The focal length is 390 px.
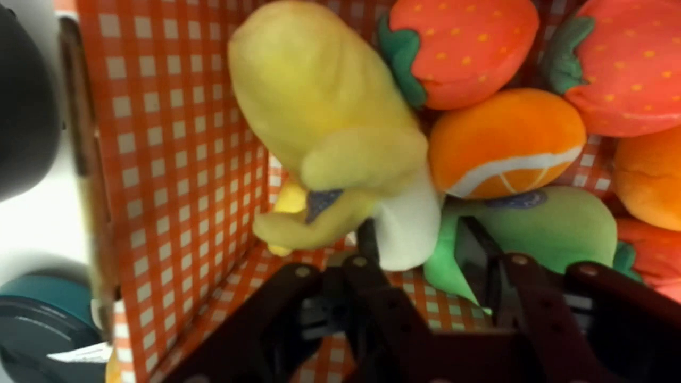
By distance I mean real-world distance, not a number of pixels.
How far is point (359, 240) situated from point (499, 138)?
0.06 m

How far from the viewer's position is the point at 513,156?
0.451 feet

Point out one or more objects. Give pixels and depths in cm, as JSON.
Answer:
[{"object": "orange-slice plushie", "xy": [505, 144], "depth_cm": 13.7}, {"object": "banana plushie", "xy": [340, 122], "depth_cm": 12.5}, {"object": "partly hidden red toy", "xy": [647, 256], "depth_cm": 16.1}, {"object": "rounder orange toy", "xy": [651, 181], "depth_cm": 14.9}, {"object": "green plush toy", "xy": [554, 234], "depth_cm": 15.0}]

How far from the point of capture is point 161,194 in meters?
0.12

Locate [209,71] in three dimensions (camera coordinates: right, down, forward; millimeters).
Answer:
(-46, -42, 135)

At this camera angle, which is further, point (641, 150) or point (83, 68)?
point (641, 150)

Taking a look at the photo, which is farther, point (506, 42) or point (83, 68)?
point (506, 42)

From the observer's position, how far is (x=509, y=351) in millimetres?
90

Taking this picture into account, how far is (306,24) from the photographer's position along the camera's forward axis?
0.12m

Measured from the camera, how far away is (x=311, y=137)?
12.5cm

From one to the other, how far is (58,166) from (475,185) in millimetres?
218

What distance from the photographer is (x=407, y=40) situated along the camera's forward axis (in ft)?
0.42

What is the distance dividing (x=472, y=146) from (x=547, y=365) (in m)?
0.08

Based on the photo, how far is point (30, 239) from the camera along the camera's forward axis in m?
0.24

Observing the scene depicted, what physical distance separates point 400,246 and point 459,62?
0.07 meters

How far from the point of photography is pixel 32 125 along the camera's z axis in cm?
17.6

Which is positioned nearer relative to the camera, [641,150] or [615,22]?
[615,22]

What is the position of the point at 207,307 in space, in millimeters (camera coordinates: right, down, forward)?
(-57, 49, 165)
